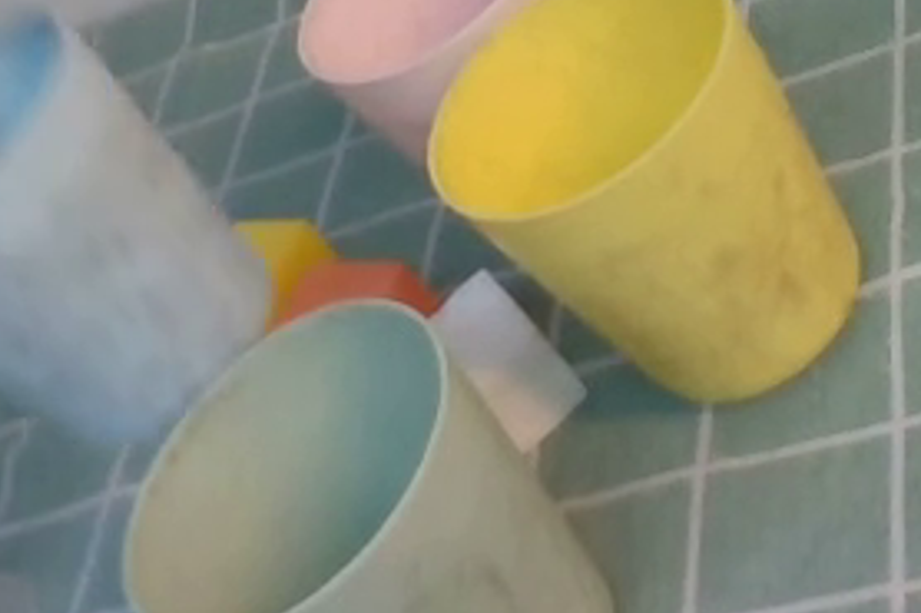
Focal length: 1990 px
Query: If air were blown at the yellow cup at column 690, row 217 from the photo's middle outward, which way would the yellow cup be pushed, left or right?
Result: right
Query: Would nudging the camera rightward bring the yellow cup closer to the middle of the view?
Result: yes
